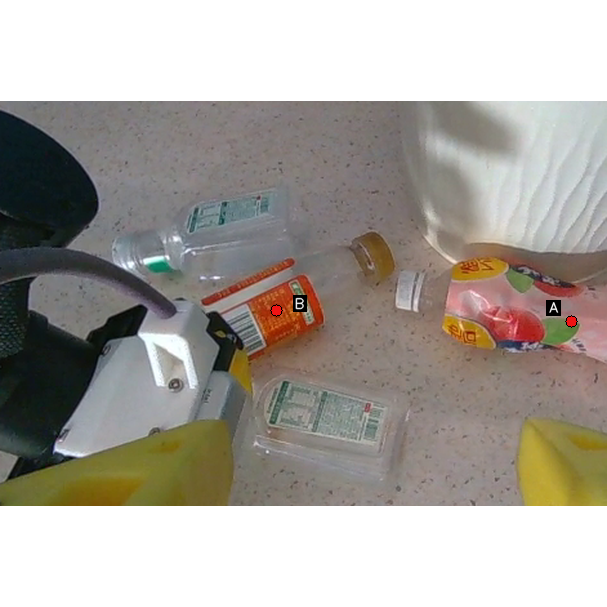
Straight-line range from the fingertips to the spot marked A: 29 cm.
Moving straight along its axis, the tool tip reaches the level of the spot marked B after 24 cm.
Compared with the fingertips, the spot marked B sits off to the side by 7 cm left.
